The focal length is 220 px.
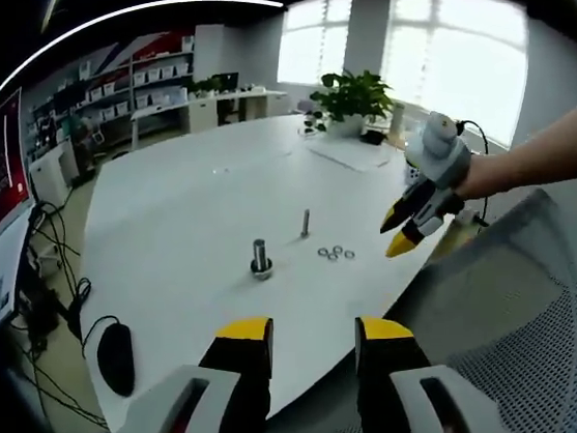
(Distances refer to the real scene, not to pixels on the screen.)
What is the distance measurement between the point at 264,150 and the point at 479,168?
2.342 ft

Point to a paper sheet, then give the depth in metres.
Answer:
[353, 154], 0.797 metres

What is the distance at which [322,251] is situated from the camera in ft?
1.266

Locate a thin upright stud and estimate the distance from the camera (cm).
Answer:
(305,223), 39.8 cm

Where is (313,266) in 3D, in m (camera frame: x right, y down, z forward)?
(0.041, 0.084, 0.357)

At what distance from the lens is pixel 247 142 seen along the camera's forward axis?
0.884m

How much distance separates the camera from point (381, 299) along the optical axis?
300 mm

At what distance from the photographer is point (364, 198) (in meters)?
0.537

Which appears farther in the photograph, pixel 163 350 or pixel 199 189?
pixel 199 189

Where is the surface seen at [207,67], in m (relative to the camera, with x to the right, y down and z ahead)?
(-1.998, -3.479, 4.044)

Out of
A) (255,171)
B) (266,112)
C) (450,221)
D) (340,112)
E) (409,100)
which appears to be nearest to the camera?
(450,221)

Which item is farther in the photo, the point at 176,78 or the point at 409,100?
the point at 176,78

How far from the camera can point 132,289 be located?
29.4 cm

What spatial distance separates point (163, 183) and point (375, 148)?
0.854m

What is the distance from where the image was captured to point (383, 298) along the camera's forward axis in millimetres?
302

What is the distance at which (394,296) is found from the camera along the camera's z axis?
302 millimetres

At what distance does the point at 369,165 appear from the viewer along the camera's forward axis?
0.719 m

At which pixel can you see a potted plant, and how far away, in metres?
[351,97], 0.868 metres

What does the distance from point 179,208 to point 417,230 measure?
1.611 ft

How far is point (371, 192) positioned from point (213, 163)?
0.511m
